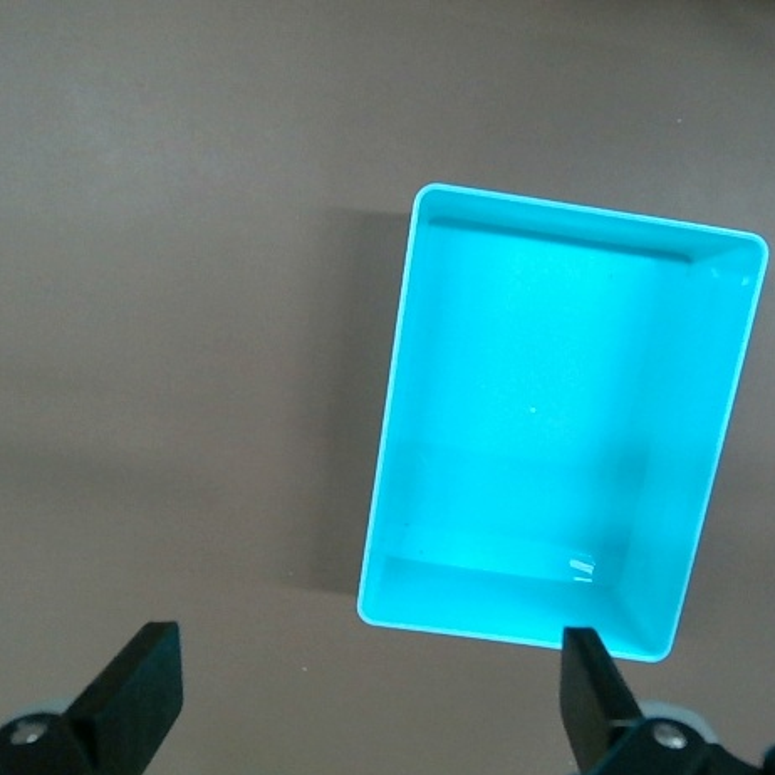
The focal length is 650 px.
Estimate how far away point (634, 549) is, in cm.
56.3
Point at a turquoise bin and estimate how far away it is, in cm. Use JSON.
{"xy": [571, 339], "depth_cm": 54.6}
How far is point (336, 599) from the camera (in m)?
0.591
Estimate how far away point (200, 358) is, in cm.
55.0
